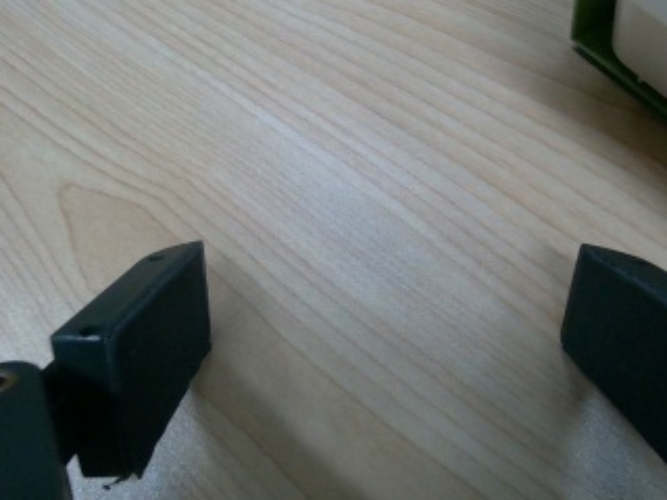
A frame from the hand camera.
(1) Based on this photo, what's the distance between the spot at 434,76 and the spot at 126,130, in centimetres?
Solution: about 9.3 centimetres
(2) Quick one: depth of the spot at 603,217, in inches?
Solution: about 4.5 inches
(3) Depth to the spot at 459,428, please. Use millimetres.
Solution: about 92 millimetres
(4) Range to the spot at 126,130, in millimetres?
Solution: about 131 millimetres
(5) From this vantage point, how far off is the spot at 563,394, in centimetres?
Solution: about 9.5 centimetres
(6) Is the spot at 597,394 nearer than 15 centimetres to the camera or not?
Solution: yes
